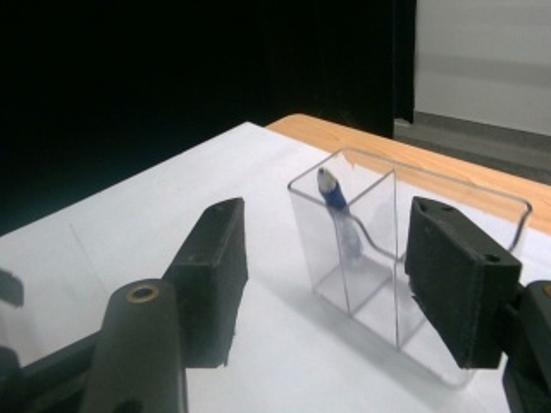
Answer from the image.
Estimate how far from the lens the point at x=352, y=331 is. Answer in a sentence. From the lens, the point at x=352, y=331 is about 25.8 cm away.
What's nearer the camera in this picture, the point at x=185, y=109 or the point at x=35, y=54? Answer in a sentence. Checking the point at x=185, y=109 against the point at x=35, y=54, the one with less depth is the point at x=35, y=54.
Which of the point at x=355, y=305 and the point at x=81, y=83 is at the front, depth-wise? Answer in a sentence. For the point at x=355, y=305 versus the point at x=81, y=83, closer to the camera is the point at x=355, y=305.
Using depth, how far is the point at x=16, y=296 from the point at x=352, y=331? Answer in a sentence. The 3D distance between the point at x=16, y=296 and the point at x=352, y=331 comes to 24.6 cm.
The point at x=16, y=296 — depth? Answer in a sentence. In camera coordinates, the point at x=16, y=296 has a depth of 28.2 cm.
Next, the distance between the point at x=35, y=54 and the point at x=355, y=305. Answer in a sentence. The straight-line distance between the point at x=35, y=54 and the point at x=355, y=305 is 104.3 cm.
